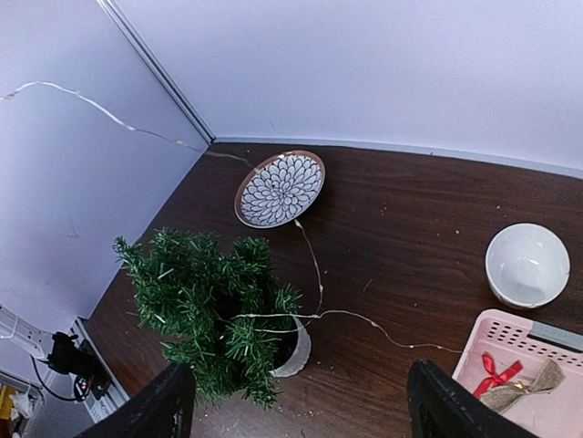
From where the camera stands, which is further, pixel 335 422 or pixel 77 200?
pixel 77 200

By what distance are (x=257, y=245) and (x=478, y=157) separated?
45.7cm

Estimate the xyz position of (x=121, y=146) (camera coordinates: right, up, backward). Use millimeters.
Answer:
(-502, 201, -778)

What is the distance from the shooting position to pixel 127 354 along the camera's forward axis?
0.574 m

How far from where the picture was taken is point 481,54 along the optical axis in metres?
0.370

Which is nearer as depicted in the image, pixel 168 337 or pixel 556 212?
pixel 556 212

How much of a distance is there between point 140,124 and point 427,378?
37.17 inches

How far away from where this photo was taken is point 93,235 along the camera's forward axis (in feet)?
2.466

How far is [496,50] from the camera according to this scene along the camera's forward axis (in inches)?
13.80

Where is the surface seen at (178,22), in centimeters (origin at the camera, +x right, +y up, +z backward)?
(-29.0, 47.7, -62.0)

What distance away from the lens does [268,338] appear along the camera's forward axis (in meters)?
0.260

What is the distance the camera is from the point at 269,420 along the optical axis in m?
0.387

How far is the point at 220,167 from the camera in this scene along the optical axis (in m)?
0.852

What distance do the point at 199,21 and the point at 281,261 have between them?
1.857 feet

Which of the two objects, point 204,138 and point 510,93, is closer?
point 510,93

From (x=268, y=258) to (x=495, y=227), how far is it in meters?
0.356

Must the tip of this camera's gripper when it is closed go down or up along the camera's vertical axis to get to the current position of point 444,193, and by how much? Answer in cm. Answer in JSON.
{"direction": "up", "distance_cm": 9.4}

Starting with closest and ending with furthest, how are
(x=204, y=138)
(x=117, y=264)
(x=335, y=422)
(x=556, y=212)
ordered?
(x=335, y=422) < (x=556, y=212) < (x=117, y=264) < (x=204, y=138)

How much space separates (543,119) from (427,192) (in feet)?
0.827

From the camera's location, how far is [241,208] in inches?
25.68

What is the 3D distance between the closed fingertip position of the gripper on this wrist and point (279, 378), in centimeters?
38.3

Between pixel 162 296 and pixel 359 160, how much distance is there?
497 mm

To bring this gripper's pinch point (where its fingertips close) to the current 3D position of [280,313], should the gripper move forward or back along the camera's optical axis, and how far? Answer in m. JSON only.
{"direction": "forward", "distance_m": 0.188}

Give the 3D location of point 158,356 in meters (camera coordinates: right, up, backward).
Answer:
(-0.279, -0.282, -0.539)

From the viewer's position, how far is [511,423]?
0.050 metres

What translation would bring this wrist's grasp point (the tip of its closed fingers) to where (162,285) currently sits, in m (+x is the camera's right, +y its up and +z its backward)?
(-0.120, -0.006, -0.160)

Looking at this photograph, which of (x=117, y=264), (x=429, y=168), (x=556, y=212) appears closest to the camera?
(x=556, y=212)
